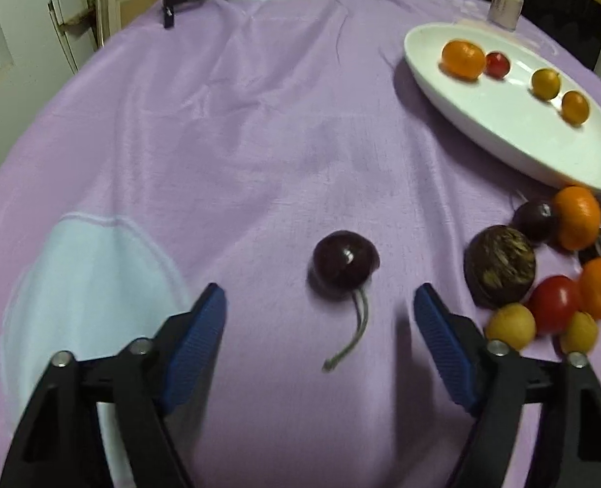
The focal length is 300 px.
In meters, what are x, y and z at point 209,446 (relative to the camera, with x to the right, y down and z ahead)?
(-0.038, 0.085, 0.101)

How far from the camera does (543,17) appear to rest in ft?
3.308

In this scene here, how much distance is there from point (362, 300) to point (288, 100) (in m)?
0.154

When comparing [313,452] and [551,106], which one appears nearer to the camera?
[313,452]

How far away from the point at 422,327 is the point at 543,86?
11.74 inches

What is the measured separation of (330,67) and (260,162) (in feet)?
0.433

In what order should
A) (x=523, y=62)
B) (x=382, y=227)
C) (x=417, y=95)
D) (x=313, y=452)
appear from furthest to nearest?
1. (x=523, y=62)
2. (x=417, y=95)
3. (x=382, y=227)
4. (x=313, y=452)

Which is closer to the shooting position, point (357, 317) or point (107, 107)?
point (357, 317)

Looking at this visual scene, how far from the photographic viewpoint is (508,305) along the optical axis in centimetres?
11.8

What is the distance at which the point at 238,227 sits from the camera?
0.149 meters

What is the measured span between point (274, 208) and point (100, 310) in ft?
0.351

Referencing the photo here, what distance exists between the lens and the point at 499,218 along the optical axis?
0.510 ft

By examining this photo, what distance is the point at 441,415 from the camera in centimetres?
10.5

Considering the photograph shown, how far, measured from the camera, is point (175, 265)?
5.40 inches

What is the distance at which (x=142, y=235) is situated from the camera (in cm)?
14.4

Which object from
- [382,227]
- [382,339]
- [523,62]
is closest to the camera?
[382,339]

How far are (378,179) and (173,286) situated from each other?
0.124 meters

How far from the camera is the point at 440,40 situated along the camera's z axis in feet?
0.789

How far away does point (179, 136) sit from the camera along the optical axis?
188 millimetres

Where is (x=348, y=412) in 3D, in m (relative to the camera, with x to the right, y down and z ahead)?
(0.018, 0.070, 0.110)

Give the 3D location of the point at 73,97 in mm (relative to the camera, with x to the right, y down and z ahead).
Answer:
(-256, -150, 234)

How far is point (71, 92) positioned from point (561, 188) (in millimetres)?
468

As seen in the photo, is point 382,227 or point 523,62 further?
point 523,62
